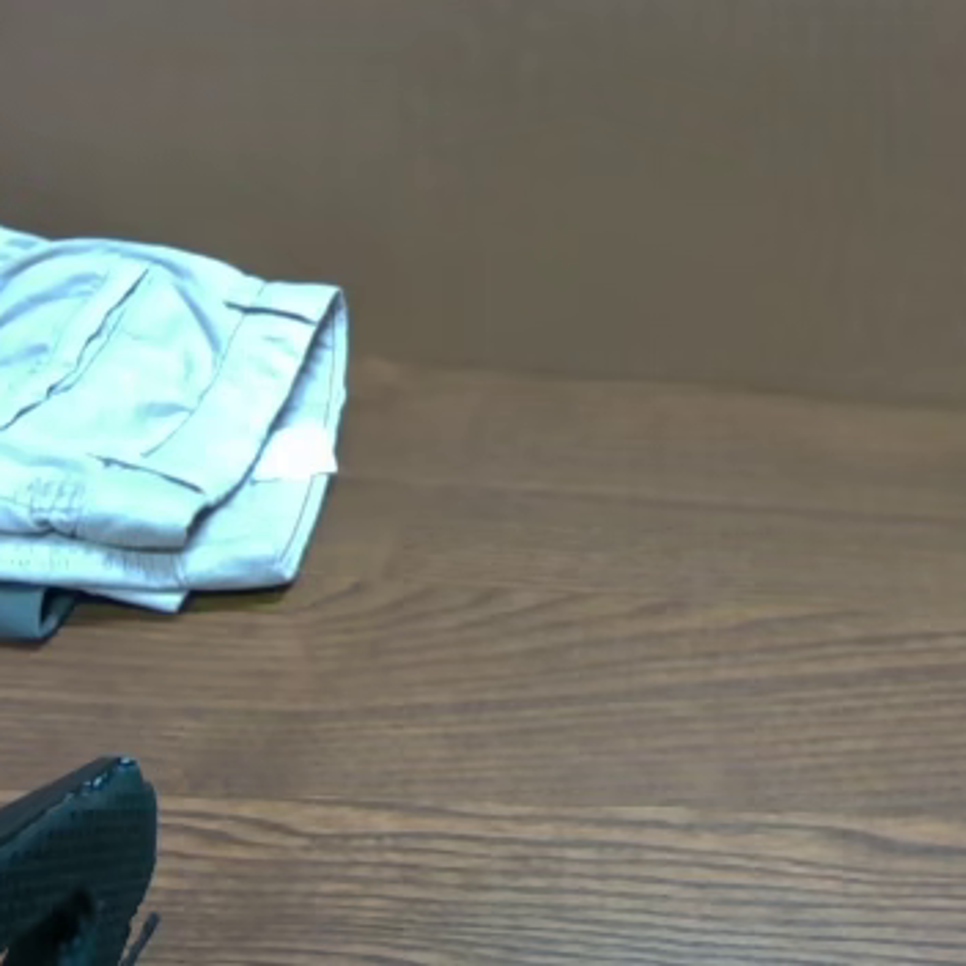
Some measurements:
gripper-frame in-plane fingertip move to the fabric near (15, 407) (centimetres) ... left by 24.7, down by 6.3
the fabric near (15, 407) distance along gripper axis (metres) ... 0.292
